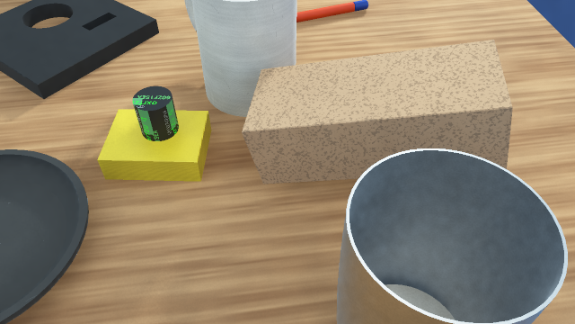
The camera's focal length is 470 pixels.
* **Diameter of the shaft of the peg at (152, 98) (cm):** 2.4
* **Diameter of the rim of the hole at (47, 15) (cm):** 4.3
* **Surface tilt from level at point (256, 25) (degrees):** 90
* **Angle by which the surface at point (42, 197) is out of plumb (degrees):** 90
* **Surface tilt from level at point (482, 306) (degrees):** 86
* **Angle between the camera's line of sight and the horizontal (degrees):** 47
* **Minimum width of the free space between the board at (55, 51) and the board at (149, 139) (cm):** 7.5
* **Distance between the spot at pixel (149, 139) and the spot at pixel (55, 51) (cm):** 14.6
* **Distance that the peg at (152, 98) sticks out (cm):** 2.6
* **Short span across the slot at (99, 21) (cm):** 1.1
